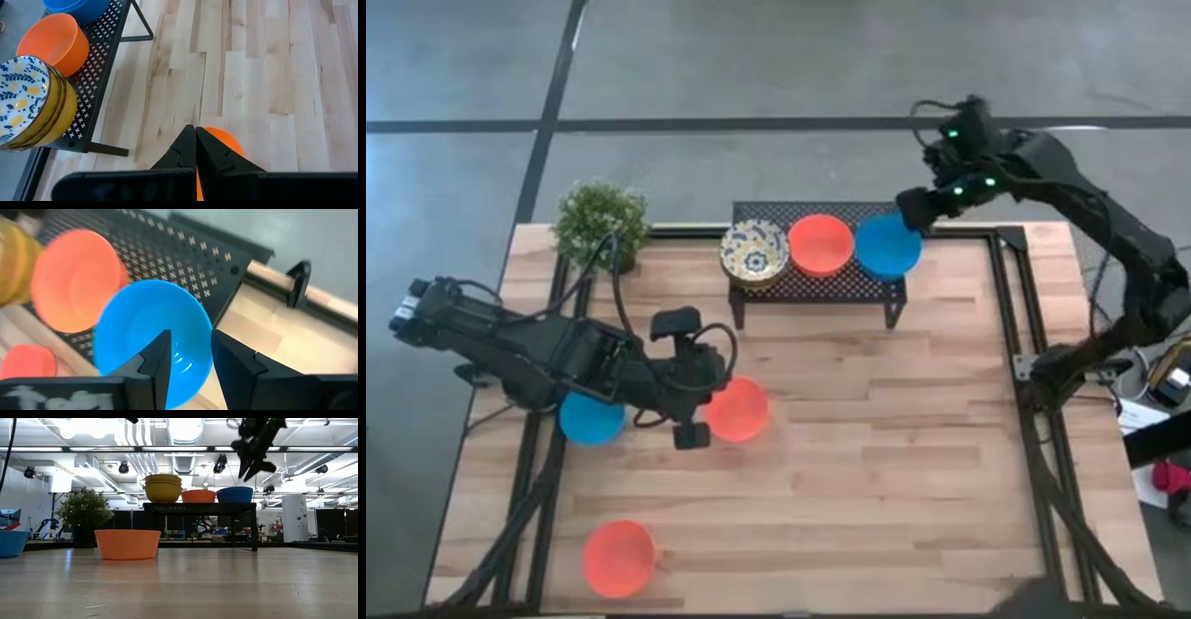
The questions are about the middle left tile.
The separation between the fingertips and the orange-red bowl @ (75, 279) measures 218 millimetres.
